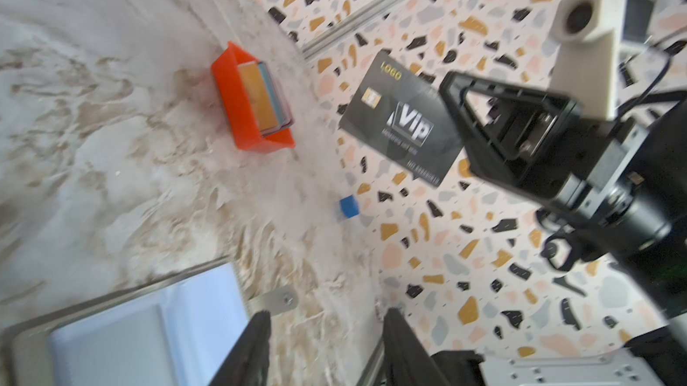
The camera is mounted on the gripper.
If the end effector travels 400 mm straight along where it's pointed, does it stop short of the orange tray at column 244, row 106?
a. Yes
b. No
Answer: b. No
Operator check: the orange tray at column 244, row 106 left or right of TCP?
a. left
b. right
Answer: a. left
